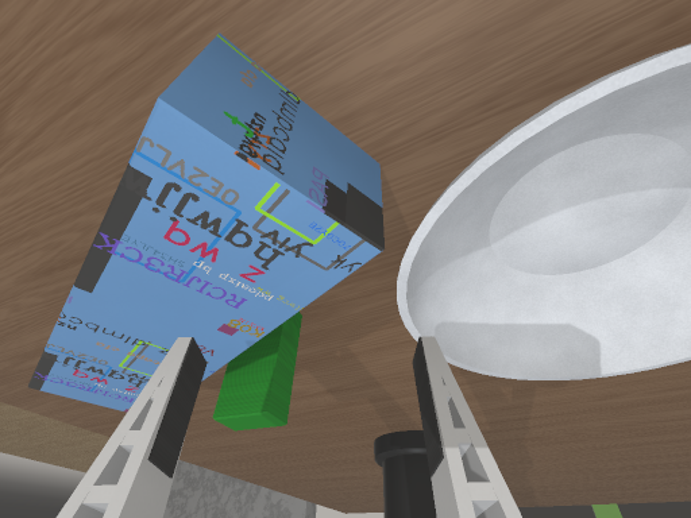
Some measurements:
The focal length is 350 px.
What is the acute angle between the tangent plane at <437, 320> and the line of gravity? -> 41°
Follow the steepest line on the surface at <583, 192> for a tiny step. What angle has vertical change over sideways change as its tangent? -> 0°
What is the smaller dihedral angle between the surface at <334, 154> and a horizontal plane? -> 90°
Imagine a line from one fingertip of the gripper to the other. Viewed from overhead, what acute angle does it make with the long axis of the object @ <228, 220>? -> 50°
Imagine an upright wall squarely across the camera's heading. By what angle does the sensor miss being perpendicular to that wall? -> 47°
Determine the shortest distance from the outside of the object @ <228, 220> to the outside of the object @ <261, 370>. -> 0.008 metres
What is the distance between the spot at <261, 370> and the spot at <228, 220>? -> 0.103 metres
